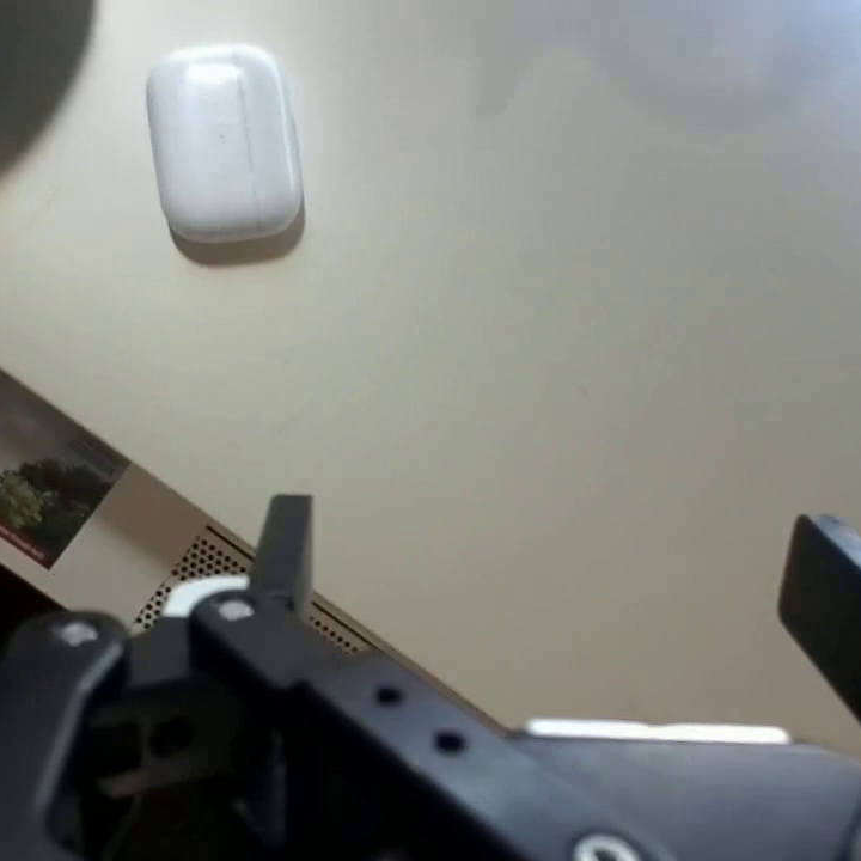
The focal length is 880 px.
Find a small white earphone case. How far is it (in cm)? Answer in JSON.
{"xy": [225, 145], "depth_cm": 33.1}
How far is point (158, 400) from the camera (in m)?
0.350
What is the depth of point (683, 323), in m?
0.370
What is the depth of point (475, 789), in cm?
7.7
